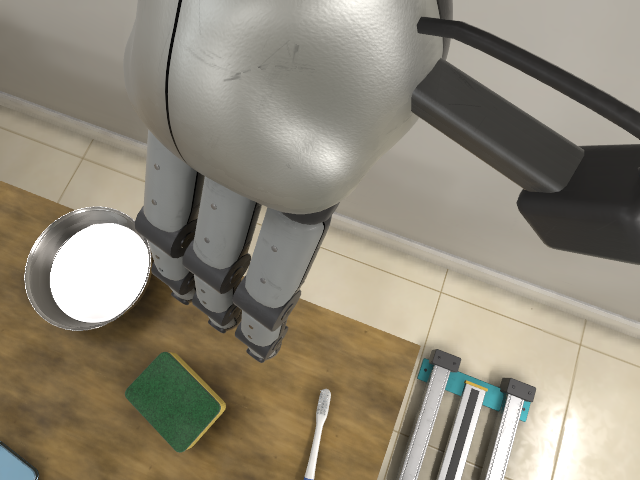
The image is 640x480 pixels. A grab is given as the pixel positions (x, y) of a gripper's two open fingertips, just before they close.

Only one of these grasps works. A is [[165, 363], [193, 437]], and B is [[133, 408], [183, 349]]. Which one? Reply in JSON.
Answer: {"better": "B", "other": "too_narrow"}

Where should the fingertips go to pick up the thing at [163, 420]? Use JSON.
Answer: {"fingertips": [[151, 430], [206, 369]]}

